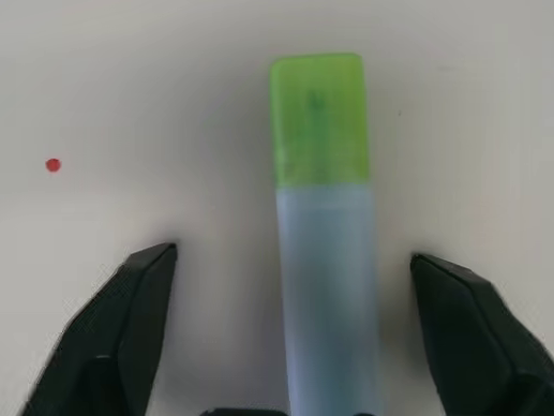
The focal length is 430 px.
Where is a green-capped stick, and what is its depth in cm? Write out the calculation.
Pixel: (322, 225)
Endpoints: (279, 246), (371, 240)
Size in the image = √((371 − 279)² + (246 − 240)²) = 92 px
Physical size ≈ 2.4 cm
Distance = focal length × physical size / size in the image = 430 × 2.4 / 92 = 11.2 cm
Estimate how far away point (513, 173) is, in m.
0.116
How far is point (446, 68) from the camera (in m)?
0.118
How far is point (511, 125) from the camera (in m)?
0.116
